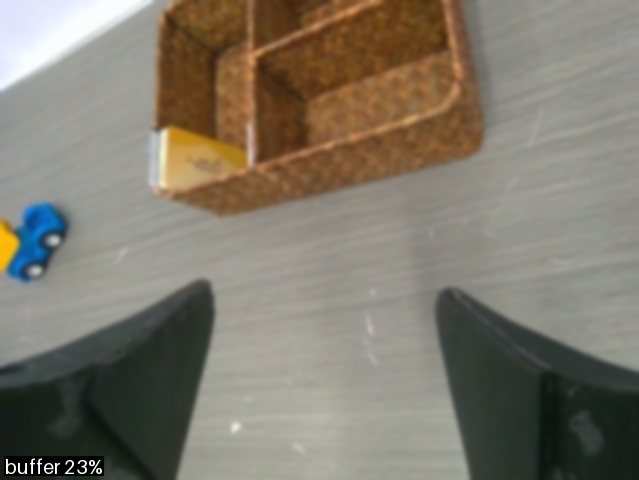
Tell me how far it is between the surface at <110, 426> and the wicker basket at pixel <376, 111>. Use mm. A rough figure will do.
328
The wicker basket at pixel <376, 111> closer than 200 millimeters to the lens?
no
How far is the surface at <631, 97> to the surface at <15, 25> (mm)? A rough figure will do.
747
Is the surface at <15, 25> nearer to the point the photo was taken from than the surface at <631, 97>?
no
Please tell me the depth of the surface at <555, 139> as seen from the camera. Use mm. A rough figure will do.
289
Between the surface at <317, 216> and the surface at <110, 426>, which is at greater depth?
surface at <317, 216>
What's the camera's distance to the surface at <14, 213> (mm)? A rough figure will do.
630
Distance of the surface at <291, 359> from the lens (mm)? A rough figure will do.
360
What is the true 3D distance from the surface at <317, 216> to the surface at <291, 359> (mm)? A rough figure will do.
122
